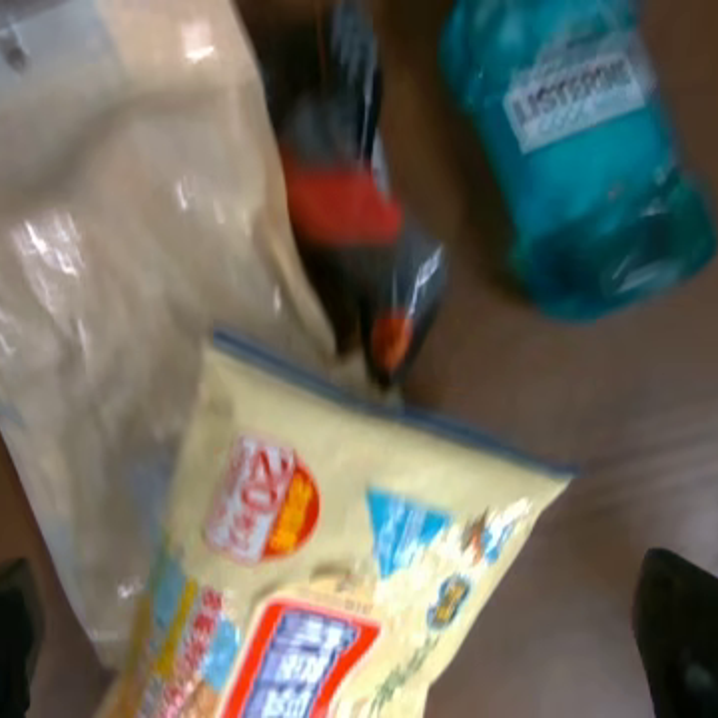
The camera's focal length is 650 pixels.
If the arm was aimed at the teal Listerine bottle located at [547, 68] but stopped at the pale pouch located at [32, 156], on which side of its target did it miss, left or right?
left
Would pushing the teal Listerine bottle located at [547, 68] toward the pale pouch send it rightward in this image?
no
